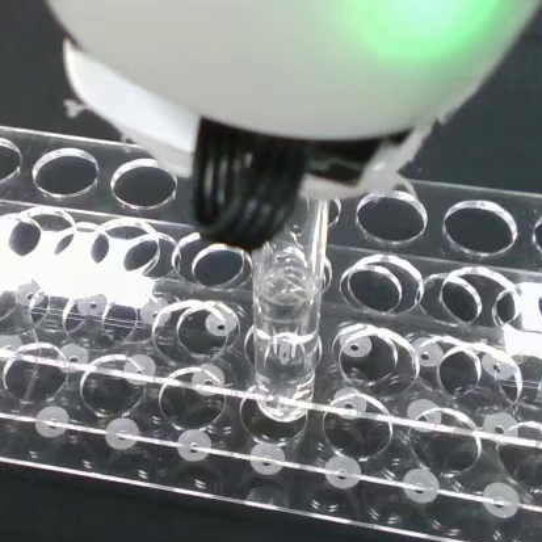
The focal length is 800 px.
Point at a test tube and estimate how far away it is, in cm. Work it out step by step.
Location: (285, 344)
Edge pixels: (254, 310), (318, 312)
Span in pixels = sqrt((318 - 254)^2 + (312 - 310)^2) = 64 px
Real span ≈ 1.6 cm
Distance = focal length * real span / span in pixels = 800 * 1.6 / 64 = 20.0 cm
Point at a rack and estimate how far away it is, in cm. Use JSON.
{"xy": [201, 406], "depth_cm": 25.6}
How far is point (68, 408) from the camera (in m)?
0.261
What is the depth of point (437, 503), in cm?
24.9
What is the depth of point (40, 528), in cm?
24.9
